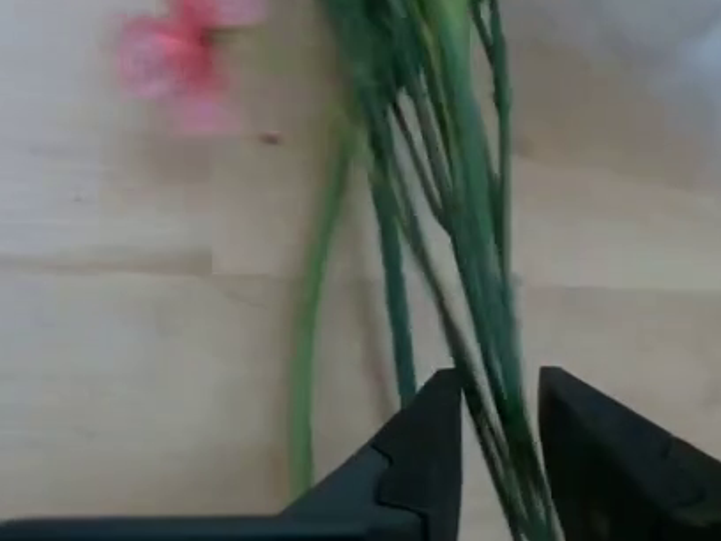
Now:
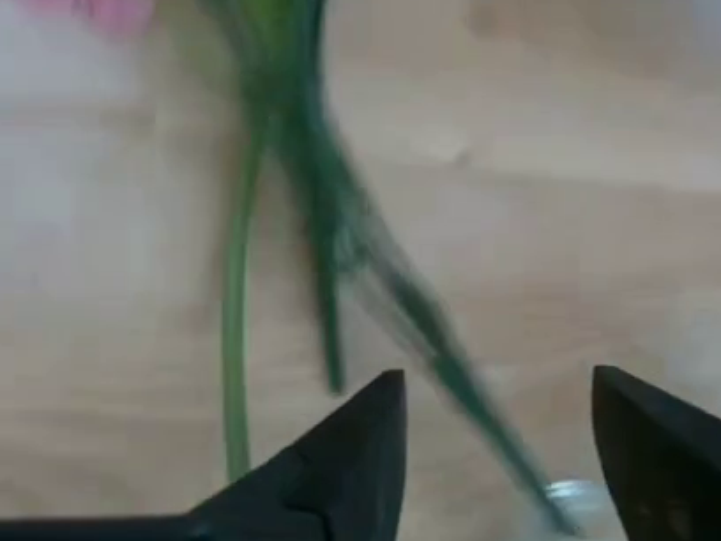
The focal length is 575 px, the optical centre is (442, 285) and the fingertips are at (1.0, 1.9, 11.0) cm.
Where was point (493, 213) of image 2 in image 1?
[556, 332]
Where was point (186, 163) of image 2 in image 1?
[249, 306]
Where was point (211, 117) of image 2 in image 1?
[272, 264]
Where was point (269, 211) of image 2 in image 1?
[334, 348]
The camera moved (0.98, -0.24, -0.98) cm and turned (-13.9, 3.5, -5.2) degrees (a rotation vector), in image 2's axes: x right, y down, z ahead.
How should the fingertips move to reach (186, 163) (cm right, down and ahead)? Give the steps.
Same point in image 1: (249, 306)
Lens distortion: small
Corrected for the turn = (249, 306) rotated by (13.9, -3.5, 5.2) degrees = (209, 143)
Disparity in x = 209 - 186 = 23 px
Pixels from centre = 209 - 442 = -233 px
Depth = (focal length * move right - pixels from centre * move ahead) / disparity = (575 * 0.98 - (-233) * (-0.98)) / 23 = (563.5 - 228.34) / 23 = 335.16 / 23 = 14.6 cm
Right of the camera = (x - centre x) * depth / focal length = (186 - 442) * 14.6 / 575 = -6.5 cm
Down from the camera = (y - centre y) * depth / focal length = (163 - 285) * 14.6 / 575 = -3.1 cm
From the fingertips = (right, down, depth) - fingertips = (-6.5, -3.1, 14.6) - (1.0, 1.9, 11.0) = (-7.5, -5.0, 3.6) cm
Would the fingertips close on that exact spot? no
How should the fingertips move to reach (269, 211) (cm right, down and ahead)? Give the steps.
Same point in image 1: (334, 348)
Lens distortion: small
Corrected for the turn = (334, 348) rotated by (13.9, -3.5, 5.2) degrees = (297, 196)
Disparity in x = 297 - 269 = 28 px
Pixels from centre = 297 - 442 = -145 px
Depth = (focal length * move right - pixels from centre * move ahead) / disparity = (575 * 0.98 - (-145) * (-0.98)) / 28 = (563.5 - 142.1) / 28 = 421.4 / 28 = 15.0 cm
Right of the camera = (x - centre x) * depth / focal length = (269 - 442) * 15.0 / 575 = -4.5 cm
Down from the camera = (y - centre y) * depth / focal length = (211 - 285) * 15.0 / 575 = -1.9 cm
From the fingertips = (right, down, depth) - fingertips = (-4.5, -1.9, 15.0) - (1.0, 1.9, 11.0) = (-5.5, -3.8, 4.0) cm
Would the fingertips close on that exact spot? no
